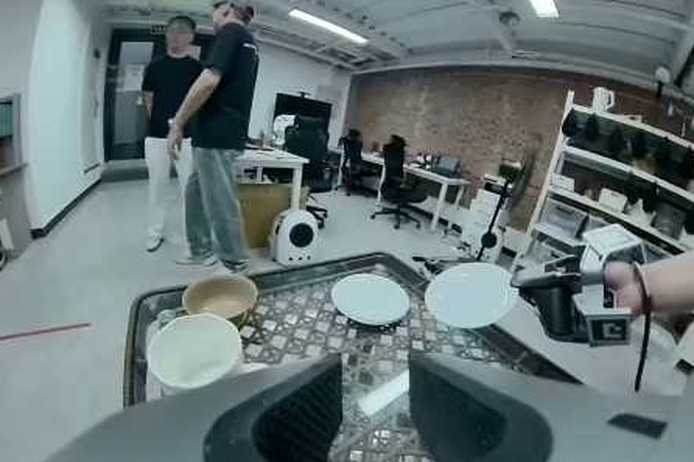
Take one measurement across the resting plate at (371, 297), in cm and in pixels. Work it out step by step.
Physical size ≈ 16.1 cm
Edges: (332, 301), (410, 301)
Apparent size = 410 − 332 = 78 px
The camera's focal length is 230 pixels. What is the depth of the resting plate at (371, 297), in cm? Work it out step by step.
Distance from the camera = focal length × physical size / apparent size = 230 × 16.1 / 78 = 47.5 cm
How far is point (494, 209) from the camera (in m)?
2.571
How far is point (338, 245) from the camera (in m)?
2.261
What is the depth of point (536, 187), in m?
2.617
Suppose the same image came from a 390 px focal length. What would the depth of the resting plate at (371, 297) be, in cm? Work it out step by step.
Distance from the camera = focal length × physical size / apparent size = 390 × 16.1 / 78 = 80.5 cm
